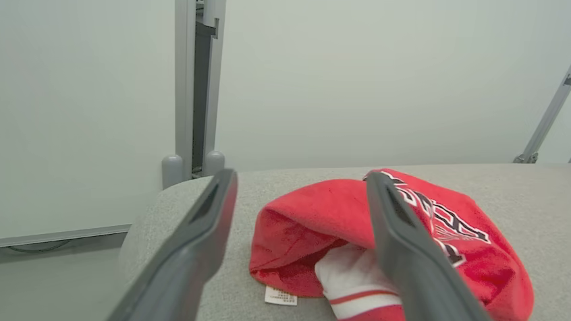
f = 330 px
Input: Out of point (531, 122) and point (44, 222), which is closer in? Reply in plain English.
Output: Should be point (44, 222).
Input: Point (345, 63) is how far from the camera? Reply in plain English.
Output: It's roughly 67.5cm from the lens.
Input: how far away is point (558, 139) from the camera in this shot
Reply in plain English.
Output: Estimated at 102.3cm.
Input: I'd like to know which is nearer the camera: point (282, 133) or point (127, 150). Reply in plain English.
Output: I'd say point (127, 150).
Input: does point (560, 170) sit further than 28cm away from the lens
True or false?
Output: True.
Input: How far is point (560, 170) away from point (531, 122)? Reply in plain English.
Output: Around 49.6cm, point to point.
